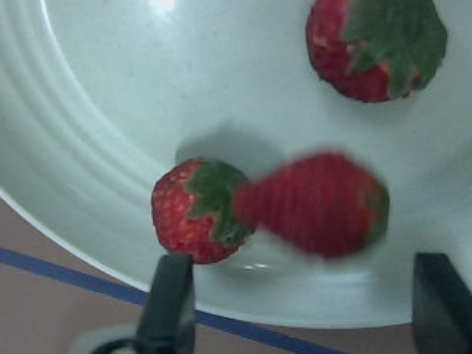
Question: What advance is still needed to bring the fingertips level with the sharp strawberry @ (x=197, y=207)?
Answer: 38 millimeters

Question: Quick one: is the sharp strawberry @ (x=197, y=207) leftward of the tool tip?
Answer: yes

